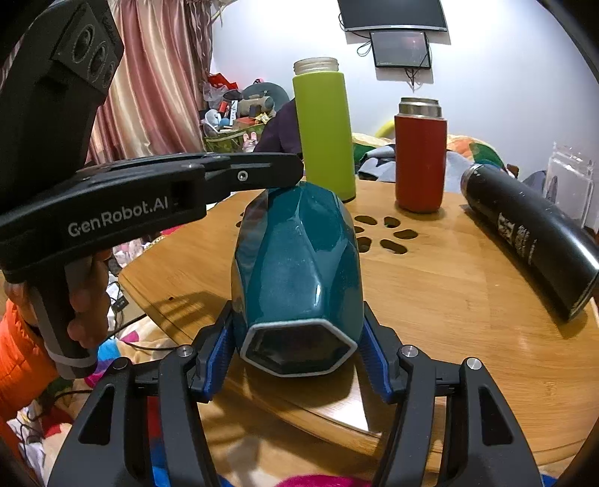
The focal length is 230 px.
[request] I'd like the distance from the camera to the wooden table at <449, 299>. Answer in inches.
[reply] 5.2 inches.
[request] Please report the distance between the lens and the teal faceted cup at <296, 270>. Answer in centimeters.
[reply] 8.2 centimeters.
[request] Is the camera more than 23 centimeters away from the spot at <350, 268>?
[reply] Nope.
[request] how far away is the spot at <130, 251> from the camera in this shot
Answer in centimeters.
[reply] 60.9 centimeters.
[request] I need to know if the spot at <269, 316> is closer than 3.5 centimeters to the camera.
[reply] Nope.
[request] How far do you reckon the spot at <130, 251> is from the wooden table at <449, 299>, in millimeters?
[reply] 796 millimeters.
